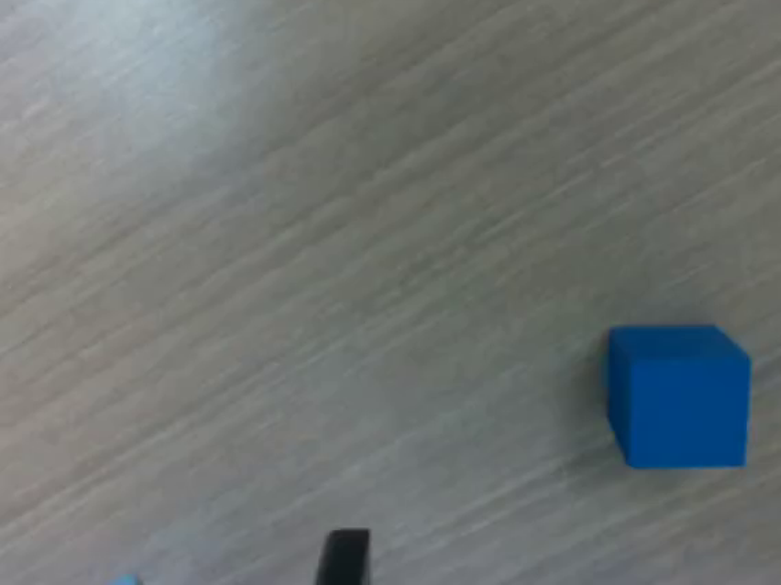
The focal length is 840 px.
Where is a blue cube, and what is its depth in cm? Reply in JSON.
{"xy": [678, 379], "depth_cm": 18.1}
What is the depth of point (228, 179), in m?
0.201
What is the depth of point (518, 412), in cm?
21.1
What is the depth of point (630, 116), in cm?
19.6
